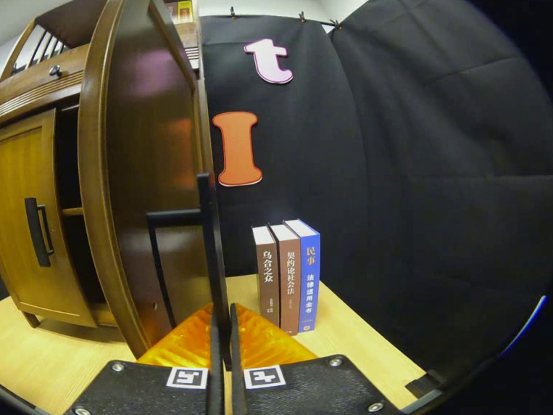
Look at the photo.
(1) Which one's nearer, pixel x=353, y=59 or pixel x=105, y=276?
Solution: pixel x=105, y=276
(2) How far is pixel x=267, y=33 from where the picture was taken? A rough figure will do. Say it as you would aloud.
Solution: four hundred thirty-six millimetres
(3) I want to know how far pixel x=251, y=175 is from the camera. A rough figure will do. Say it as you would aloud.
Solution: four hundred thirty-nine millimetres
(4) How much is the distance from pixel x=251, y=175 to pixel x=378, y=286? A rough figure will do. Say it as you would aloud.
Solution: five hundred thirty-five millimetres
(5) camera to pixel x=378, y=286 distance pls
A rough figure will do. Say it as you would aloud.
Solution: six hundred twenty-six millimetres
